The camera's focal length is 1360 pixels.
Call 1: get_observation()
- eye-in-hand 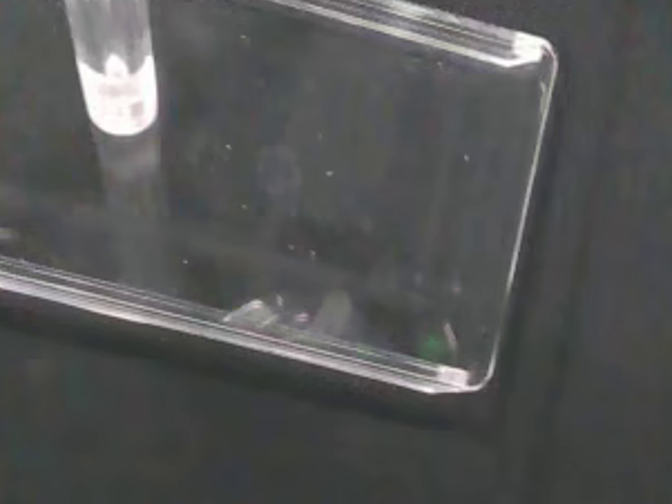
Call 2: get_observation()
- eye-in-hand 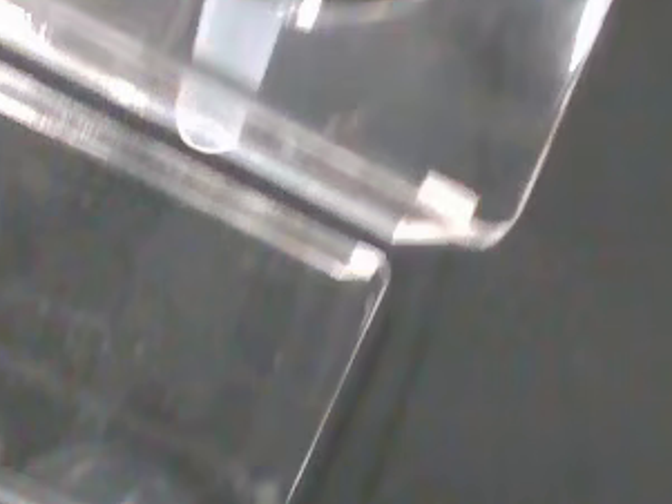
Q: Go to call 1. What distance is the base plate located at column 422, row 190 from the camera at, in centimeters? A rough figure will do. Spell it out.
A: thirty-three centimetres
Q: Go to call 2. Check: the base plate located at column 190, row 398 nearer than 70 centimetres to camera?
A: yes
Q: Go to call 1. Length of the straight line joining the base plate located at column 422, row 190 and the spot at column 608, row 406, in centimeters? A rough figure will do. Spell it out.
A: seven centimetres
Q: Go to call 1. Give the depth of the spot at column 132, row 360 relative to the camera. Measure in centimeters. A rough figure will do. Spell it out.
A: thirty-one centimetres
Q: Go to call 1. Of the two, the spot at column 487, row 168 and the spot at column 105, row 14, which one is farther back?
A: the spot at column 487, row 168
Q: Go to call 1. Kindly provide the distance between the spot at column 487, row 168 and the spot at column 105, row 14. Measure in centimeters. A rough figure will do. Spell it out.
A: eleven centimetres
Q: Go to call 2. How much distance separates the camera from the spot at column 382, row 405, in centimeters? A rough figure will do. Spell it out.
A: thirty-five centimetres
